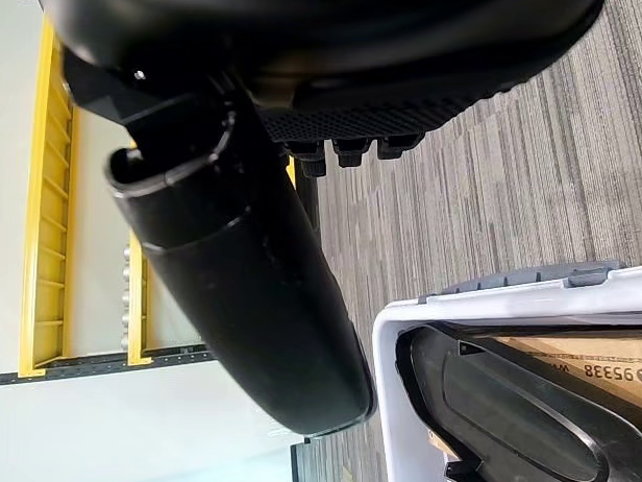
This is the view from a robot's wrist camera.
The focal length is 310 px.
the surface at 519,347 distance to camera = 272 millimeters
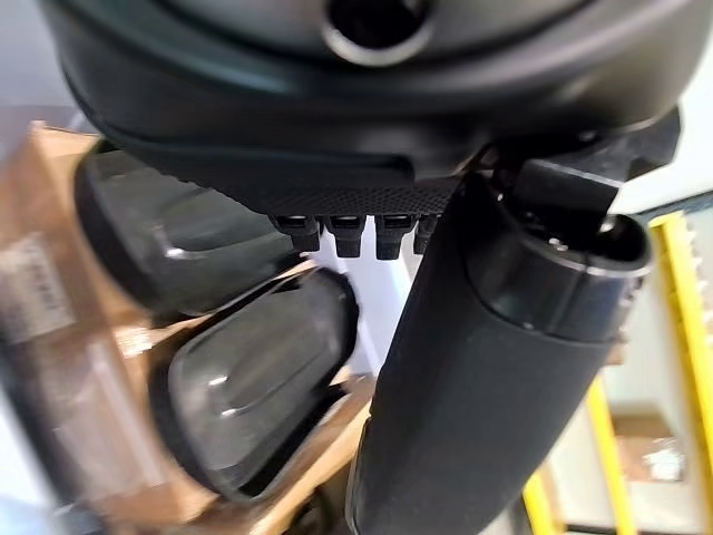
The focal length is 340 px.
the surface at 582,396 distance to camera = 63 millimeters
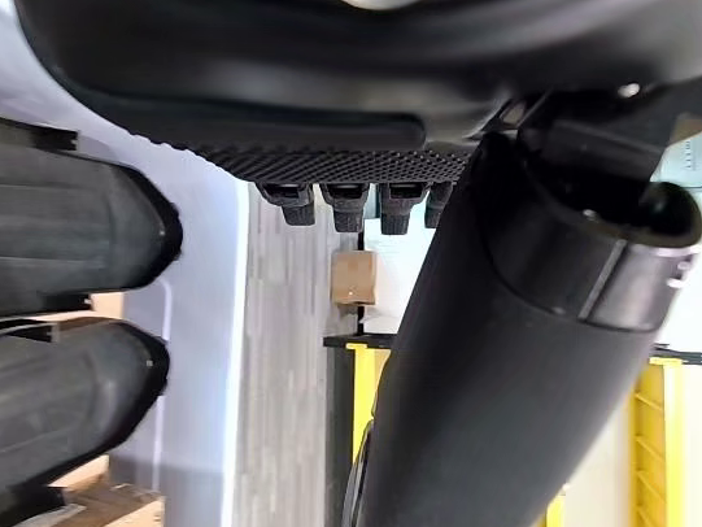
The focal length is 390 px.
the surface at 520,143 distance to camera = 55 millimeters
